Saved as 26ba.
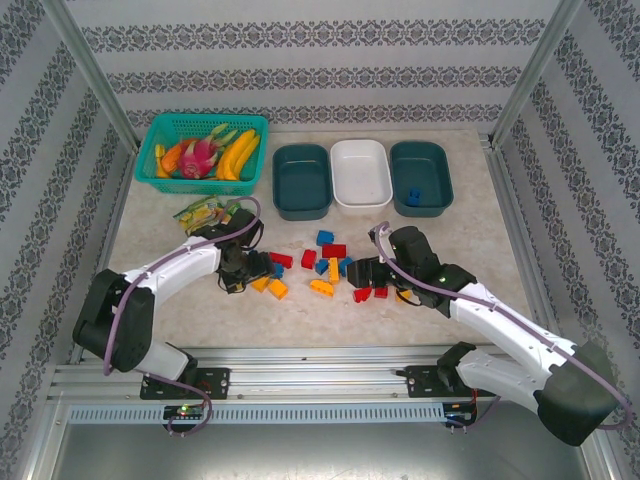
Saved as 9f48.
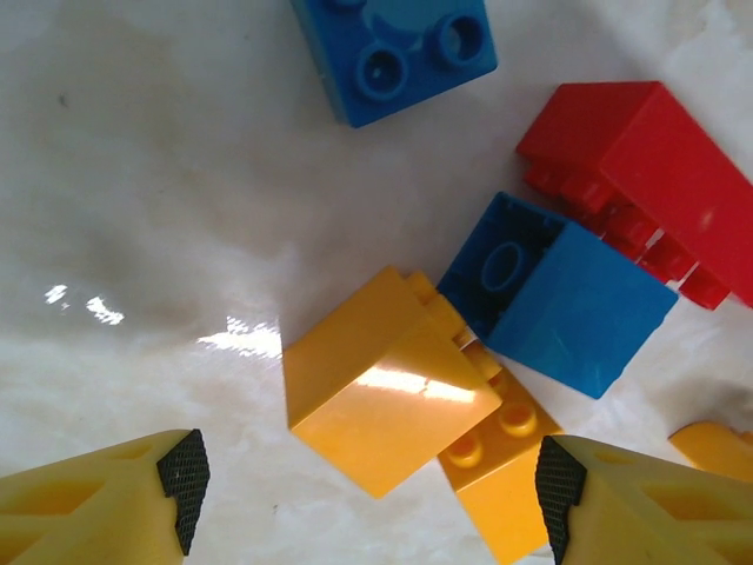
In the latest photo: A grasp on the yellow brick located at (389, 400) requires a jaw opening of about 4.4 centimetres.
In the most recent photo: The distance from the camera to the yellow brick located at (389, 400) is 10.2 centimetres.
